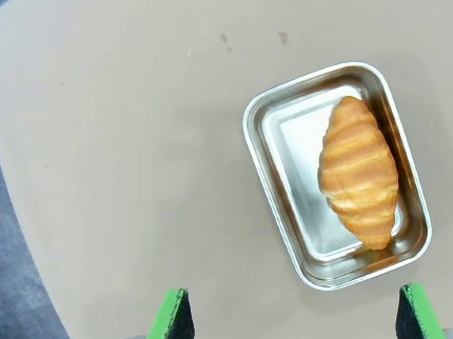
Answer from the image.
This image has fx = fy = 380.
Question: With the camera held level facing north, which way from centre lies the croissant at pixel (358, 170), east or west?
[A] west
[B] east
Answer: [B] east

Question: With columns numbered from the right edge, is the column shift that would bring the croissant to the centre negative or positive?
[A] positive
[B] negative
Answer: [A] positive

